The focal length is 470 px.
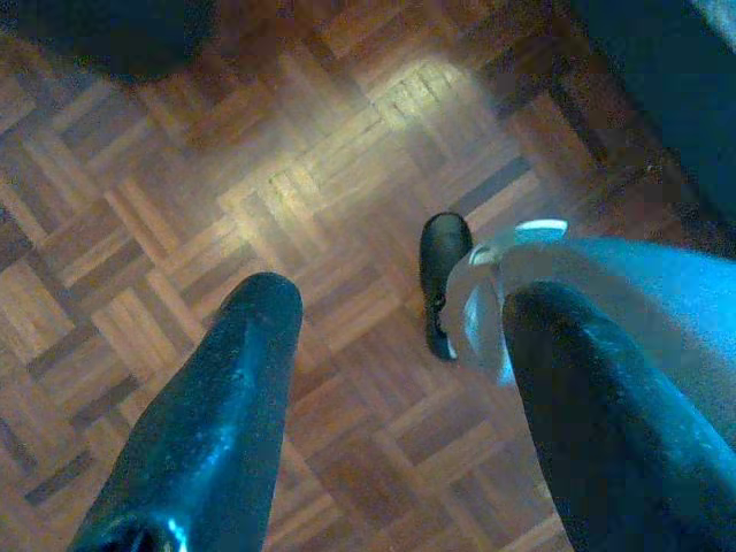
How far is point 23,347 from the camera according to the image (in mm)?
676

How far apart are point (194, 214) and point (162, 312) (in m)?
0.146

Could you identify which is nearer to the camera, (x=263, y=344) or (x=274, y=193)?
(x=263, y=344)

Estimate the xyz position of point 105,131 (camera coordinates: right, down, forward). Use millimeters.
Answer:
(-362, -206, 643)

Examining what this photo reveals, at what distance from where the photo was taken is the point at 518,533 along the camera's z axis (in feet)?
2.162

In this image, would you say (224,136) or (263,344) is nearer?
(263,344)

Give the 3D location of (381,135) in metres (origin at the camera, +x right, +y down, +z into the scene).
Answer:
(0.021, -0.194, 0.624)

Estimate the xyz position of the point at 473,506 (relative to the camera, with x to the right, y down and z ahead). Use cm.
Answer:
(15.3, 32.4, 65.9)

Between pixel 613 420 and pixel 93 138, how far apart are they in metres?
0.746

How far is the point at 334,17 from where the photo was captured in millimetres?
613

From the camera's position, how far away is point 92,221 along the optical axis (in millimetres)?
656

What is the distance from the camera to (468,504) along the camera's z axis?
65.9 cm

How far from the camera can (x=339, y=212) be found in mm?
635

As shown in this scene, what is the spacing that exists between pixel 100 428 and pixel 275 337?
738 millimetres

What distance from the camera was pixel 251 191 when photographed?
2.099 feet

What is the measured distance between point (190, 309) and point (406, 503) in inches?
16.24

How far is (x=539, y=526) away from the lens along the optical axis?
65.7 centimetres

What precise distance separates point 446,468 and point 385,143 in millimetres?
461

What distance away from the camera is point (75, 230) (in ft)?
2.158

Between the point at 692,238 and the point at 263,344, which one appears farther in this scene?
the point at 692,238

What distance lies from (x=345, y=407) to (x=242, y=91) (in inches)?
18.04
